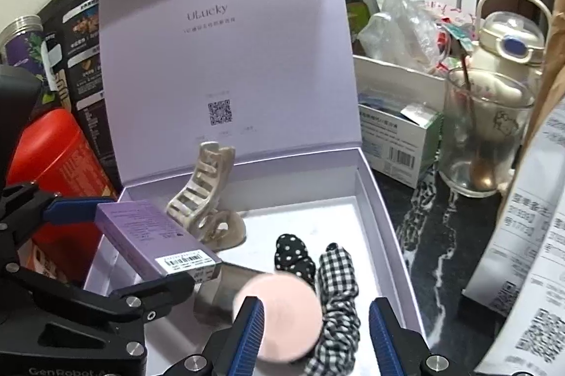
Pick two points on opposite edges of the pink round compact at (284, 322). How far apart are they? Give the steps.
Actual span ≈ 5.1 cm
Edges: (258, 275), (303, 355)
Span in the image = √((303 - 258)² + (355 - 275)²) = 92 px
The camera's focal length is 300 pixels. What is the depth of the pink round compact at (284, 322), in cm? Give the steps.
Distance = focal length · actual span / span in the image = 300 · 5.1 / 92 = 16.6 cm
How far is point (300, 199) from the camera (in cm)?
27.8
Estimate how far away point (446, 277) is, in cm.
22.3
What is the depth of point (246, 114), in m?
0.229
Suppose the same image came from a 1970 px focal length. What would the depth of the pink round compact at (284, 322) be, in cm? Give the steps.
Distance = focal length · actual span / span in the image = 1970 · 5.1 / 92 = 109.2 cm
